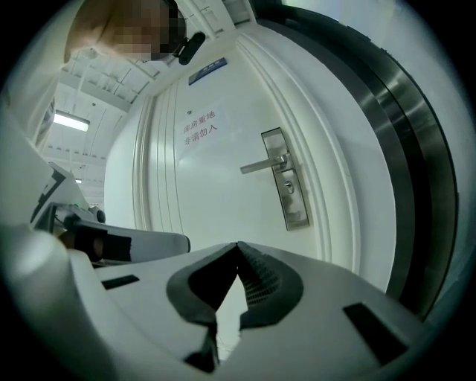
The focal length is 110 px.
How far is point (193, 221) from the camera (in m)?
0.445
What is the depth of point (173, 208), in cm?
49.2
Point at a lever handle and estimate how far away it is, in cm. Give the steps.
Location: (281, 159)
Opposite edges: (240, 170), (287, 158)
Apparent span = √((287 - 240)² + (170 - 158)²) = 49 px
Actual span ≈ 13.2 cm
Depth = focal length · actual span / apparent span = 110 · 13.2 / 49 = 29.6 cm
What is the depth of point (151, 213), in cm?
56.2
